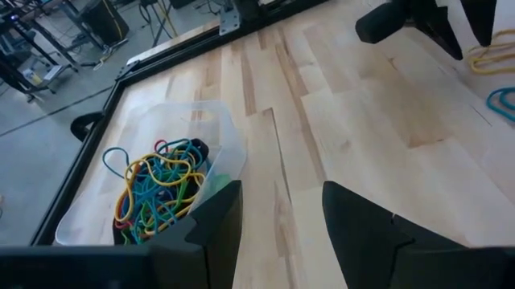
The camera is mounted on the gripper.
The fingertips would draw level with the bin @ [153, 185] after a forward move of 16.3 cm.
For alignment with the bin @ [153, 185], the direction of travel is left.
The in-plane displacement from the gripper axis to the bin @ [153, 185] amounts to 13.1 cm left and 8.5 cm down.
